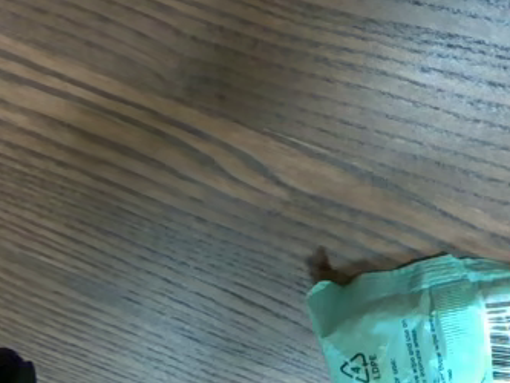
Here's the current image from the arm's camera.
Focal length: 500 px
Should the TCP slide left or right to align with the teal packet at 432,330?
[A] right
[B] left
[A]
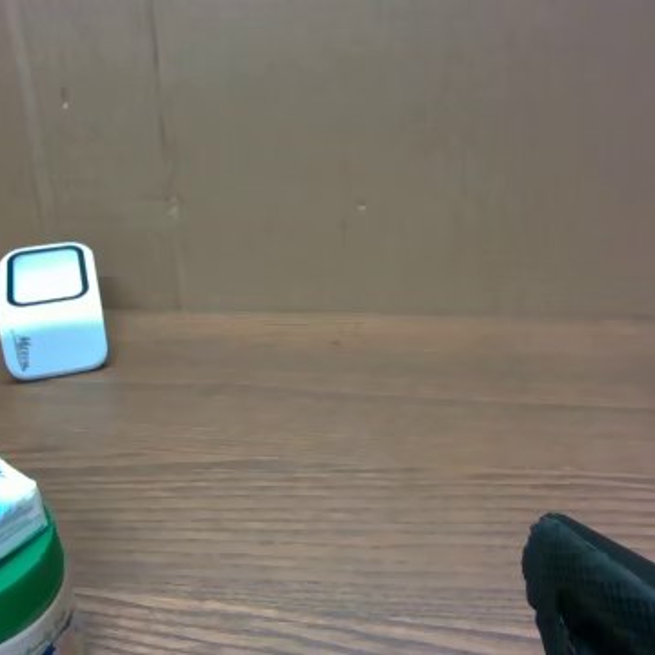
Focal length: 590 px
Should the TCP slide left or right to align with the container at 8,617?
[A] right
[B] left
[B]
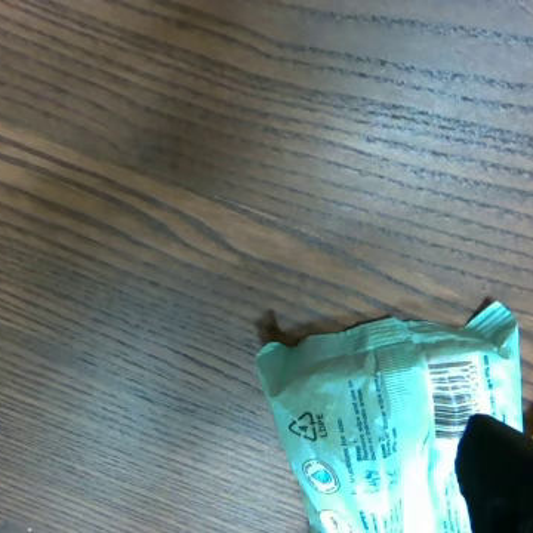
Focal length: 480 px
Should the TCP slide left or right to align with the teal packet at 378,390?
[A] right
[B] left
[A]
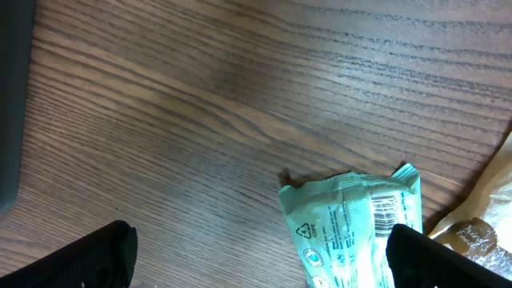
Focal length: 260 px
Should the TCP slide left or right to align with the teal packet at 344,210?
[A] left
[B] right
[B]
